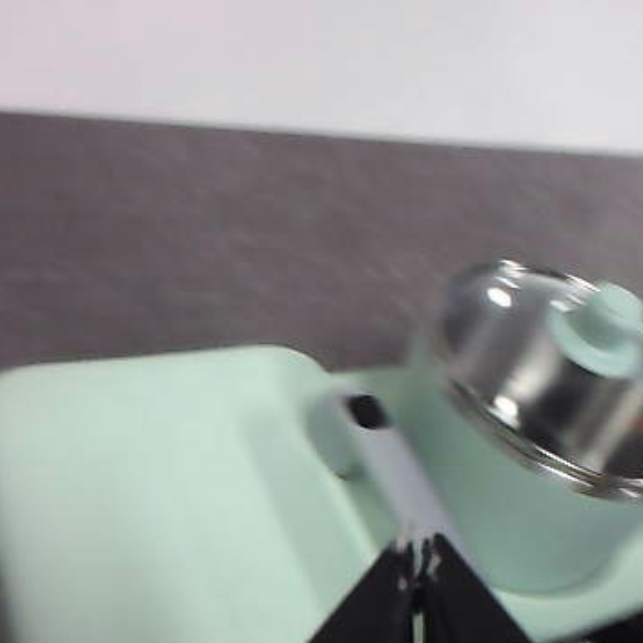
Could you tell me how far to the left or right the lid is from the fingers? Use m. Reply in plain English.
For the lid: 0.062 meters right.
Teleop check — nudging the hand 0.4 meters forward, would it still be short of the lid?
Nope
